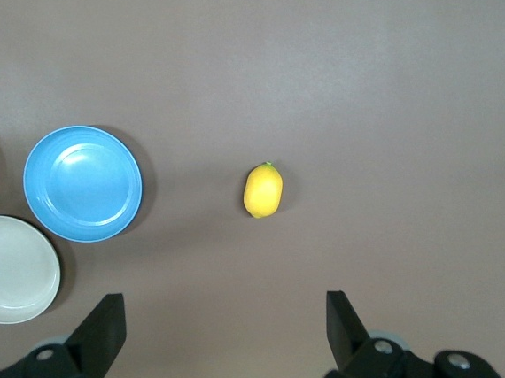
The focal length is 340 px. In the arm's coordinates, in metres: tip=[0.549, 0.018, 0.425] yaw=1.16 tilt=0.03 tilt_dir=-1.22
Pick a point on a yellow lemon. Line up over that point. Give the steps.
Yellow lemon: pixel (263, 186)
Spot straight below the gripper: (246, 172)
Error right in the picture ≈ 0.026 m
Error up in the picture ≈ -0.013 m
Picture right, in the arm's axes = (cos(yaw), sin(yaw)) = (cos(1.16), sin(1.16)) = (0.399, 0.917)
Picture up, in the arm's axes = (-sin(yaw), cos(yaw)) = (-0.917, 0.399)
Move = error right × picture right + error up × picture up = 0.026 × (0.399, 0.917) + (-0.013) × (-0.917, 0.399) = (0.022, 0.019) m
Target = tip + move = (0.549, 0.018) + (0.022, 0.019) = (0.571, 0.037) m
Length of the move = √(0.022² + 0.019²) = 0.029 m
Lined up before the move (within 0.02 m)? 0.029 ≥ 0.02, so no
